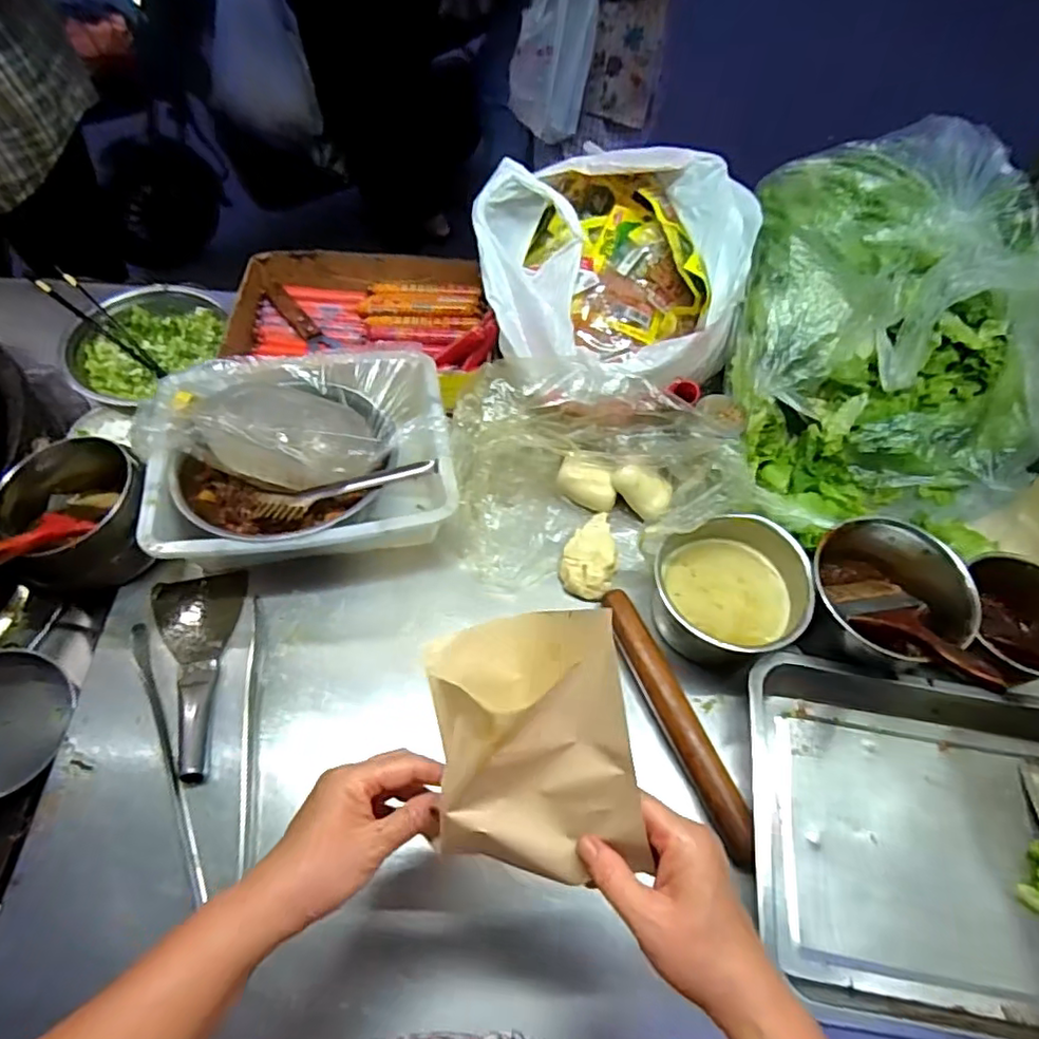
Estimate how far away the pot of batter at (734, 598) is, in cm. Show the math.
Opposite edges: (652, 591), (814, 591)
True size ≈ 16.7 cm
Size in the image = 814 - 652 = 162 px
Focal length ≈ 630 px
Distance = focal length * true size / size in the image = 630 * 16.7 / 162 = 64.9 cm
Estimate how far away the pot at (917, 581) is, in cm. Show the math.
Opposite edges: (816, 597), (979, 597)
True size ≈ 16.6 cm
Size in the image = 979 - 816 = 163 px
Distance = focal length * true size / size in the image = 630 * 16.6 / 163 = 64.2 cm
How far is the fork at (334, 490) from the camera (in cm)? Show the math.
Opposite edges: (256, 492), (437, 472)
True size ≈ 19.2 cm
Size in the image = sqrt((437 - 256)^2 + (492 - 472)^2) = 182 px
Distance = focal length * true size / size in the image = 630 * 19.2 / 182 = 66.5 cm
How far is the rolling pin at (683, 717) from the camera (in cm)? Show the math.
Opposite edges: (607, 592), (753, 860)
True size ≈ 29.0 cm
Size in the image = sqrt((753 - 607)^2 + (860 - 592)^2) = 305 px
Distance = focal length * true size / size in the image = 630 * 29.0 / 305 = 59.9 cm
